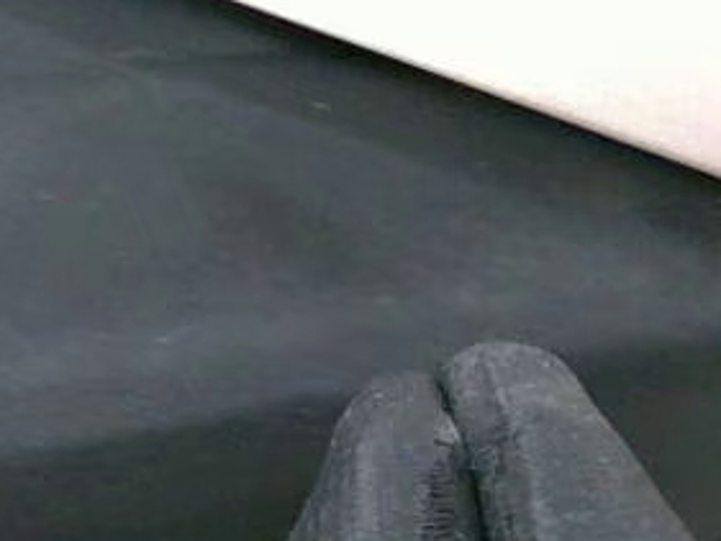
**Give me the range from the camera to the spot at pixel (458, 498). Measure in meters.**
I'd estimate 0.068 meters.

**From the spot at pixel (581, 503), how far is the spot at pixel (345, 537) in meters?**
Around 0.015 meters, point to point.

**What's the camera's distance to the spot at pixel (393, 514) in meters?**
Maybe 0.065 meters.

**What's the distance from my viewpoint to the spot at pixel (437, 444) in meters?**
Estimated at 0.073 meters.

**Give me the depth of the spot at pixel (540, 439). Measure in meters.**
Depth: 0.070 meters.

**the spot at pixel (345, 537) further than 0.046 meters from cam
Yes or no?**
yes

**how far is the spot at pixel (540, 439) from the spot at pixel (458, 498) in real life
Measure in meters.**
It comes to 0.007 meters.

**How far away from the viewer does the spot at pixel (581, 503) sit in meters?**
The camera is 0.064 meters from the spot at pixel (581, 503).

